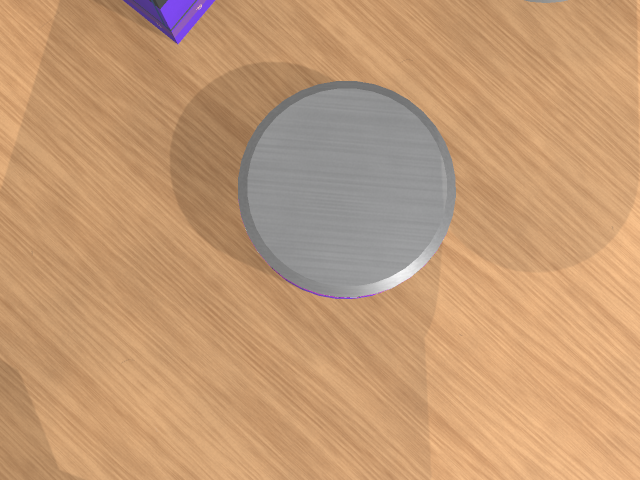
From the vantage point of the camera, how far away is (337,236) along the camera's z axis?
0.36m

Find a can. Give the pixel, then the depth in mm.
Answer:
(346, 189), 366 mm

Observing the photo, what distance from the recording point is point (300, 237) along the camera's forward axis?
0.36 m

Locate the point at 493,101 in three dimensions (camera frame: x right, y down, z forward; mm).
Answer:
(74, -59, 404)

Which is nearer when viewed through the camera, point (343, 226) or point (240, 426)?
point (343, 226)

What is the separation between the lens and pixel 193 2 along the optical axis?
0.39 meters

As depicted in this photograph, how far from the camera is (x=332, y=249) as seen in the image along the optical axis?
36.4 cm

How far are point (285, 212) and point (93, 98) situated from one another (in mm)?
104

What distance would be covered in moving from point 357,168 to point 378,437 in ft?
0.37

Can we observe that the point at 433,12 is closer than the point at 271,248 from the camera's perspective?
No

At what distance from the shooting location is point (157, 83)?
1.328 ft

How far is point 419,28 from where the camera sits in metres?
0.41

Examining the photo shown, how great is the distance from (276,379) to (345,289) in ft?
0.19

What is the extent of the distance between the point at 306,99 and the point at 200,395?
12.9 centimetres

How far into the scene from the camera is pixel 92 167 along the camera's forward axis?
1.318 ft

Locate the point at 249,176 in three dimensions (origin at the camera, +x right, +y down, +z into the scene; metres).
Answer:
(-0.027, -0.024, 0.366)

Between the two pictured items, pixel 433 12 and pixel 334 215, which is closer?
pixel 334 215

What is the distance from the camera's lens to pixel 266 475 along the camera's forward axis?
1.281ft
